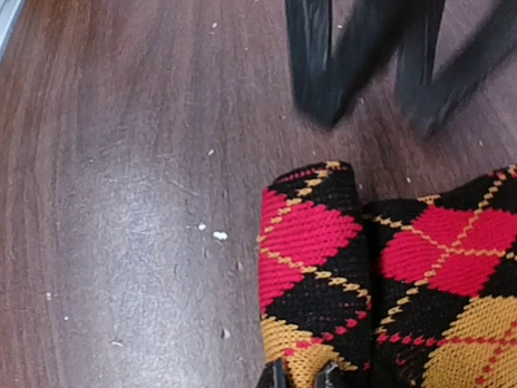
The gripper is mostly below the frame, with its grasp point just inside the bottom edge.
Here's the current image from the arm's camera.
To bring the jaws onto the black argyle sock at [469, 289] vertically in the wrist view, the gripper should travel 1.5 cm up.
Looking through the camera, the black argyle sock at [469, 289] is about 10.2 cm away.
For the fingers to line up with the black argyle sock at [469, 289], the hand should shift 5.0 cm right.
